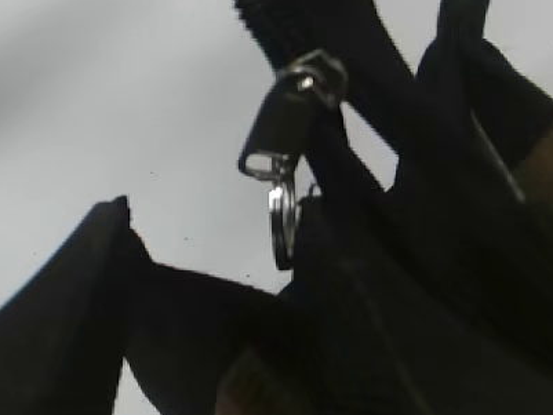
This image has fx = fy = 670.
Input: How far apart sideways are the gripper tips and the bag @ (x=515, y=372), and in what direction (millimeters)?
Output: 30 mm right.
